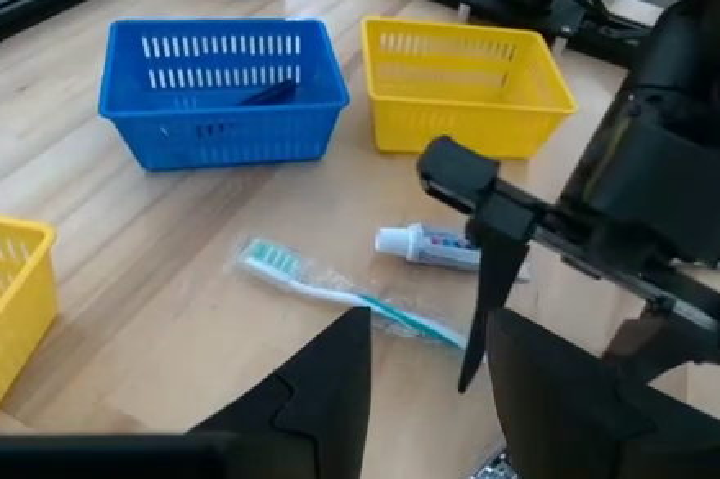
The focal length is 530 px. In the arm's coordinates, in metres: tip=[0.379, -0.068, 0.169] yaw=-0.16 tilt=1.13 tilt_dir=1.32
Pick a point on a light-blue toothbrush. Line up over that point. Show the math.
Light-blue toothbrush: pixel (346, 291)
Going straight down, the gripper lands: below the image
Gap right in the image ≈ -0.004 m
Gap up in the image ≈ 0.138 m
Image right, in the arm's axes = (cos(yaw), sin(yaw)) = (cos(-0.16), sin(-0.16)) = (0.987, -0.159)
Image up, in the arm's axes = (-sin(yaw), cos(yaw)) = (0.159, 0.987)
Move = gap right × image right + gap up × image up = -0.004 × (0.987, -0.159) + 0.138 × (0.159, 0.987) = (0.018, 0.137) m
Goal = tip + move = (0.379, -0.068) + (0.018, 0.137) = (0.397, 0.069) m
Length of the move = √(0.018² + 0.137²) = 0.138 m
Lined up already (within 0.02 m)? 0.138 ≥ 0.02, so no
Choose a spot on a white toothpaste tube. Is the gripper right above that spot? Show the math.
White toothpaste tube: pixel (419, 246)
Going straight down, the gripper lands: below the image
Gap right in the image ≈ 0.037 m
Gap up in the image ≈ 0.164 m
Image right, in the arm's axes = (cos(yaw), sin(yaw)) = (cos(-0.16), sin(-0.16)) = (0.987, -0.159)
Image up, in the arm's axes = (-sin(yaw), cos(yaw)) = (0.159, 0.987)
Move = gap right × image right + gap up × image up = 0.037 × (0.987, -0.159) + 0.164 × (0.159, 0.987) = (0.063, 0.156) m
Goal = tip + move = (0.379, -0.068) + (0.063, 0.156) = (0.442, 0.088) m
Length of the move = √(0.063² + 0.156²) = 0.168 m
Lined up (within 0.02 m)? 0.168 ≥ 0.02, so no
